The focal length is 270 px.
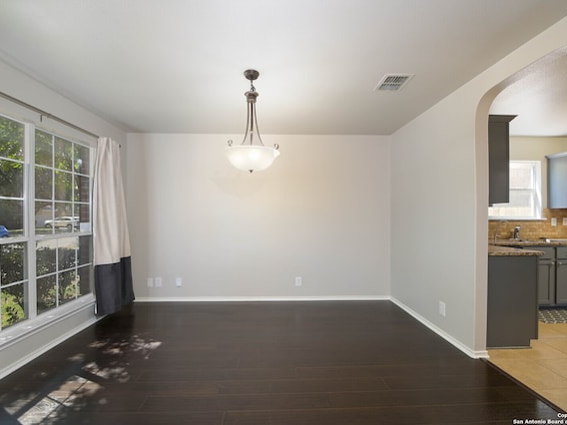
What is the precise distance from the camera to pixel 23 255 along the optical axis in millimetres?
2441

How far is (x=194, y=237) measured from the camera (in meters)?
4.09

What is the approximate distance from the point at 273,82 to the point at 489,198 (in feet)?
8.06

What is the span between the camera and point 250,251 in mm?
4135

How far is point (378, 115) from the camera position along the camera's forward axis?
11.0ft

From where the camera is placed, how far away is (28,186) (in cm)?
247

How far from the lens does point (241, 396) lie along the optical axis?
2.00 m

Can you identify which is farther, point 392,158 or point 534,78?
point 392,158

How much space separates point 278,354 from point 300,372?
13.9 inches

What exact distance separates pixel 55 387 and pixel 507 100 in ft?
16.5

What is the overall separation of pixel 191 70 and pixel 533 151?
528 centimetres

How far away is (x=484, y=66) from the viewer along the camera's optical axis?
89.2 inches

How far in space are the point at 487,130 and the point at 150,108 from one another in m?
3.46

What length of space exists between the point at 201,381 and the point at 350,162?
11.2 ft

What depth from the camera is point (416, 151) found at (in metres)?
3.45

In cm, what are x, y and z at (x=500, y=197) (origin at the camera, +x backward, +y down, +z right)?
(-278, -16, 220)

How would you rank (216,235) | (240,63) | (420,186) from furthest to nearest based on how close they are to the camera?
(216,235) → (420,186) → (240,63)

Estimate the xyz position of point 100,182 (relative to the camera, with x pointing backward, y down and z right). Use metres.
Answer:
(-3.23, -0.36, -2.19)

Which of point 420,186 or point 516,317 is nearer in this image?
point 516,317

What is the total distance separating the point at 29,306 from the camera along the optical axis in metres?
2.49

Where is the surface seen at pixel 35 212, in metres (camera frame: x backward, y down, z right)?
(-2.58, 0.01, -2.38)

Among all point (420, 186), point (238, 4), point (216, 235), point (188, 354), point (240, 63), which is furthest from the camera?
point (216, 235)
